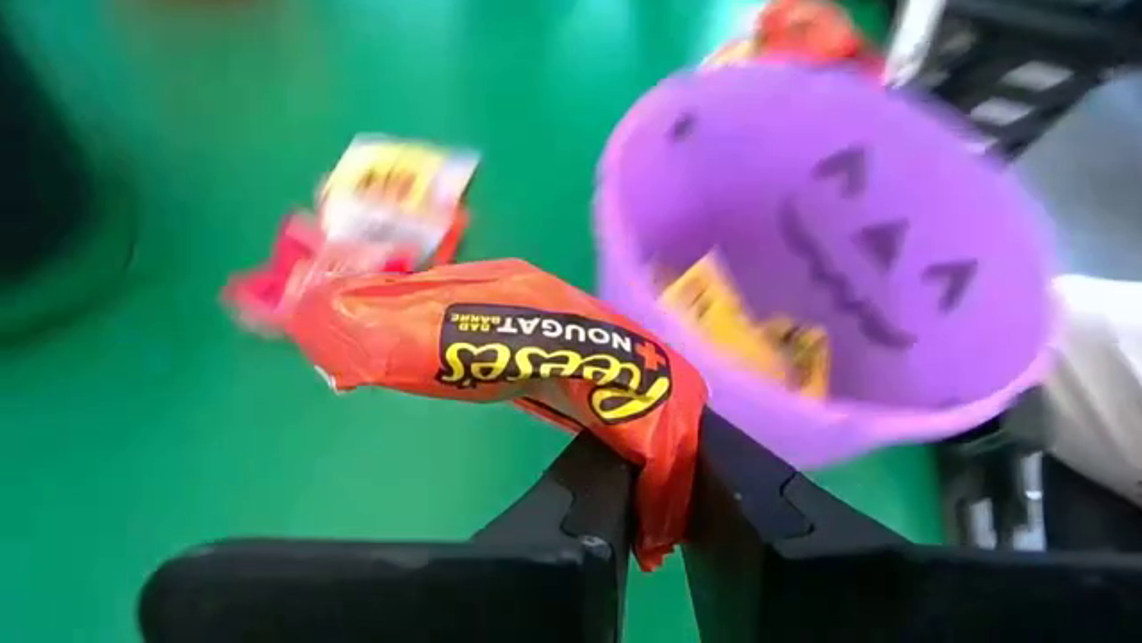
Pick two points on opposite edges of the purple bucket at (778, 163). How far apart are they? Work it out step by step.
True size: about 17.1 cm
Edges: (661, 84), (989, 418)
Size in the image = sqrt((989 - 661)^2 + (418 - 84)^2) = 468 px
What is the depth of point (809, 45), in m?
0.450
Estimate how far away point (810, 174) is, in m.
0.301
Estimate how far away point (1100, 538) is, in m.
0.573
